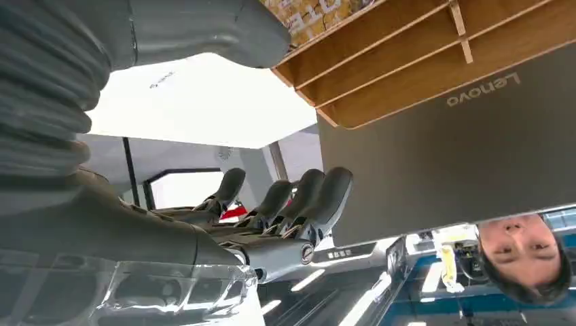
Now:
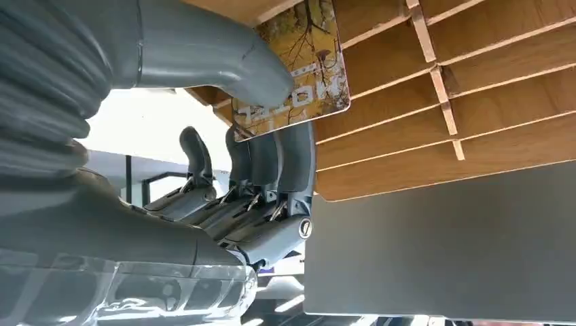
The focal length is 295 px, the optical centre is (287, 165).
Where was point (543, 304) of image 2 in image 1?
[552, 194]
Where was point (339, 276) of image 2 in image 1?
[361, 210]
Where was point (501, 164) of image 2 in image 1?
[507, 59]
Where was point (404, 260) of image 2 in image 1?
[421, 183]
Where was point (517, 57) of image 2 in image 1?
out of view
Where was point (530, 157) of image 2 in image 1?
[533, 47]
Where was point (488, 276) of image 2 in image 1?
[501, 180]
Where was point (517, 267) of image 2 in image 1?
[526, 167]
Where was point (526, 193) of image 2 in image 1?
[528, 102]
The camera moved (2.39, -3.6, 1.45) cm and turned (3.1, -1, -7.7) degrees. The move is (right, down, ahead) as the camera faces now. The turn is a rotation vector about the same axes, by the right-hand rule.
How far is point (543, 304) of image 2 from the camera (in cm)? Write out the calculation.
Same point in image 1: (552, 194)
Lens distortion: small
Without the rotation = (552, 194) rotated by (-3.1, 1, 7.7) degrees = (557, 247)
Disparity in y = 247 - 304 = -57 px
Pixels from centre = 247 - 165 = 82 px
Depth = (focal length * move down - pixels from centre * move ahead) / disparity = (295 * (-3.6) - 82 * 1.45) / (-57) = (-1062 - 118.9) / (-57) = -1180.9 / (-57) = 20.7 cm
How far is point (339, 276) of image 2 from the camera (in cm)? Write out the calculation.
Same point in image 1: (361, 210)
Lens distortion: small
Without the rotation = (361, 210) rotated by (-3.1, 1, 7.7) degrees = (359, 237)
Disparity in y = 237 - 276 = -39 px
Pixels from centre = 237 - 165 = 72 px
Depth = (focal length * move down - pixels from centre * move ahead) / disparity = (295 * (-3.6) - 72 * 1.45) / (-39) = (-1062 - 104.4) / (-39) = -1166.4 / (-39) = 29.9 cm
